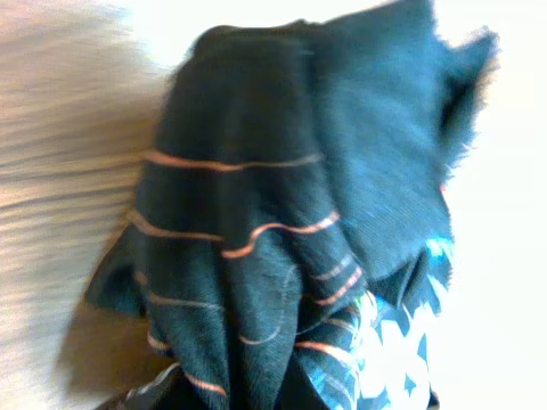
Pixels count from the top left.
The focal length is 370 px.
What's the depth of point [251, 17] in this frame in inches? No need to be exact. Say it as you would aloud. -> Five inches.
So how far away from us is point [40, 283] in this picture in inches? No need to be exact. Say it as you would aloud. -> Six inches.
Can you tell how far point [492, 109] is from the camera in inches? No need to be exact. Say it as you would aloud. -> Seven inches.
